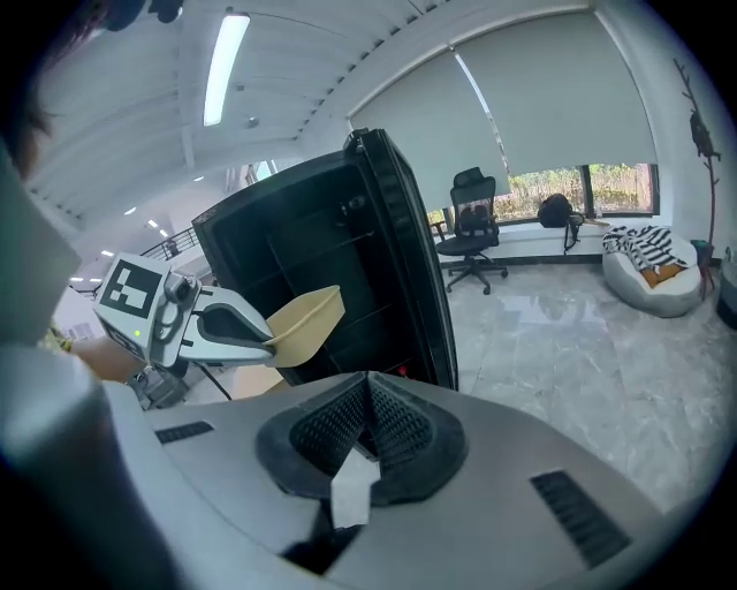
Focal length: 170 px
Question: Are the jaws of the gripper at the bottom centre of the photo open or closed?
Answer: The jaws look closed, with their tips meeting.

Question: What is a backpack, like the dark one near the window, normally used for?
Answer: It is used for carrying belongings on your back.

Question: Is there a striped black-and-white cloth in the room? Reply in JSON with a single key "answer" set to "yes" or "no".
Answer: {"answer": "yes"}

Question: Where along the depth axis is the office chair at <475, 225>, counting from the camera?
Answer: About 164.3 centimeters.

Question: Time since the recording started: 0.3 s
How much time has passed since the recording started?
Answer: 0.3 s

